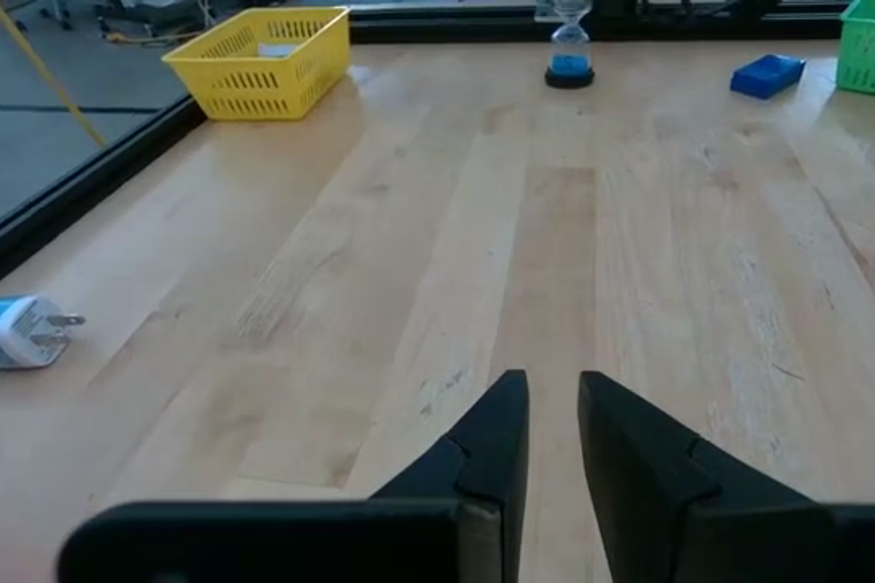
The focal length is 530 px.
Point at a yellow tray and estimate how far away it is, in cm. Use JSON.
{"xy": [243, 86], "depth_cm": 42.9}
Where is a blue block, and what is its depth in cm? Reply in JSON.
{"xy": [773, 72], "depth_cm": 44.1}
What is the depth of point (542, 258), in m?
0.295
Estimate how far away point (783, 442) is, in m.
0.202
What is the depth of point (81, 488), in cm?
20.3
